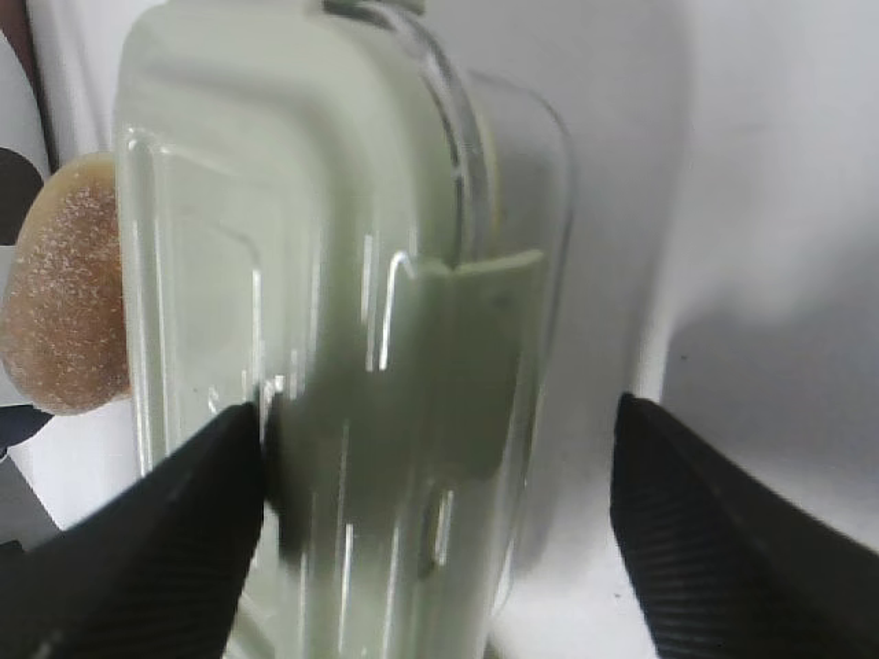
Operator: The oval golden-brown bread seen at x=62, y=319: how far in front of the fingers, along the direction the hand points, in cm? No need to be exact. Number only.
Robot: 12
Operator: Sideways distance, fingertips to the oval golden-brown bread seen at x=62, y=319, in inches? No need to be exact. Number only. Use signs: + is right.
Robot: -5
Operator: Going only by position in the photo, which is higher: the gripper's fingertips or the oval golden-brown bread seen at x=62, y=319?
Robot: the oval golden-brown bread seen at x=62, y=319
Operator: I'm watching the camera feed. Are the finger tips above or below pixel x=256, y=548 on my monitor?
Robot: above
